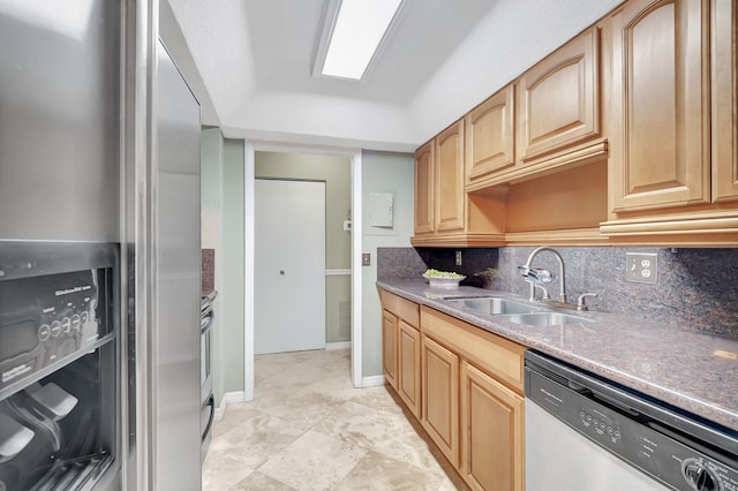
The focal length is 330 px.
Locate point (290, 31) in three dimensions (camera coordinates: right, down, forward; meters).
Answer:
(-0.43, -1.17, 1.78)

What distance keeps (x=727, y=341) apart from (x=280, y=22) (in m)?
2.31

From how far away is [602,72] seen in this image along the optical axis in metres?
1.24

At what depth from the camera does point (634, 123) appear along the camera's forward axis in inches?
43.9

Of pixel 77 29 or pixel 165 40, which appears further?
pixel 165 40

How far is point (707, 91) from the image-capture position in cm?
92

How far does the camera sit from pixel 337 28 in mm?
1667

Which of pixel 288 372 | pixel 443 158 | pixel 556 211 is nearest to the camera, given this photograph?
pixel 556 211

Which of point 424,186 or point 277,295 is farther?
point 277,295

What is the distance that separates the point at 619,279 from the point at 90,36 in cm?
191

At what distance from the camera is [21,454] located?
455 mm

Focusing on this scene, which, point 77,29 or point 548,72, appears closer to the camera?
point 77,29

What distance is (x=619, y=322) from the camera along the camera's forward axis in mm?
1345

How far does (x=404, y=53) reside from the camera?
1.96m

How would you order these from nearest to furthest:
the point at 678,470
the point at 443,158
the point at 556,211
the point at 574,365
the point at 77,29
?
the point at 77,29
the point at 678,470
the point at 574,365
the point at 556,211
the point at 443,158

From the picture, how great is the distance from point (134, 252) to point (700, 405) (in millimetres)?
1163

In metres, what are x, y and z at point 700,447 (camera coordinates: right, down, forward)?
(0.67, 0.41, 0.66)

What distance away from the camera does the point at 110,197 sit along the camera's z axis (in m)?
0.58

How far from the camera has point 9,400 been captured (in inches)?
17.6

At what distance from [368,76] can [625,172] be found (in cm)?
160

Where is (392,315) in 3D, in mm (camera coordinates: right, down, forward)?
(190, 559, 2615)

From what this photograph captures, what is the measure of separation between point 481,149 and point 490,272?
935mm

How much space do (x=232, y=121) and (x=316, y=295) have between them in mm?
2111
